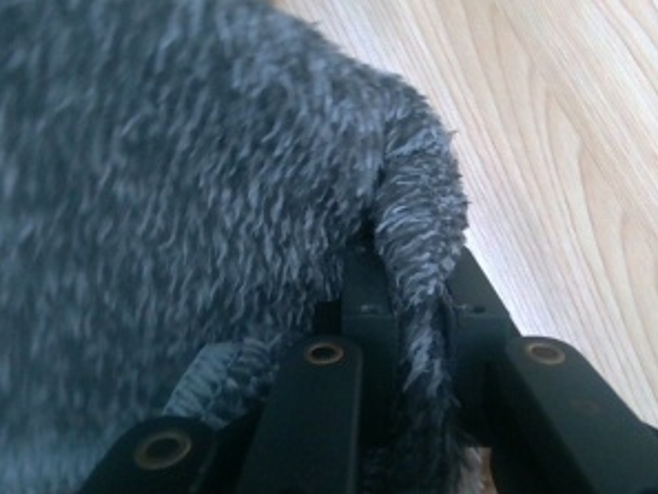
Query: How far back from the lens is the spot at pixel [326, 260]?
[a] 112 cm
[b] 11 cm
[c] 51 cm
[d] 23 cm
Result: [b]
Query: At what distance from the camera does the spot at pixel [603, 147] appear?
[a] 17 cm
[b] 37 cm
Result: [a]
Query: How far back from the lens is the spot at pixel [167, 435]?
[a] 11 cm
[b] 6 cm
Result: [b]
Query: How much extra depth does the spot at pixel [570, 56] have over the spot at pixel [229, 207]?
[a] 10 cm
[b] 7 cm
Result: [b]
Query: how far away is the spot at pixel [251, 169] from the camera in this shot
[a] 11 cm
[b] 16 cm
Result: [a]
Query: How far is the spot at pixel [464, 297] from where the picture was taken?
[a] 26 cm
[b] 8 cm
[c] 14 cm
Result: [b]
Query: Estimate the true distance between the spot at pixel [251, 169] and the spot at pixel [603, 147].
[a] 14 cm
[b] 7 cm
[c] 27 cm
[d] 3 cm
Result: [a]
